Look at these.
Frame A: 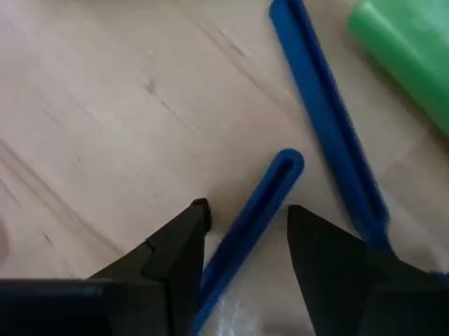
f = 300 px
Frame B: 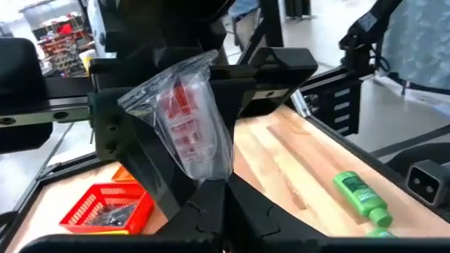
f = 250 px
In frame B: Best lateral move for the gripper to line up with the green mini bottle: right.
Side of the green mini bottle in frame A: right.
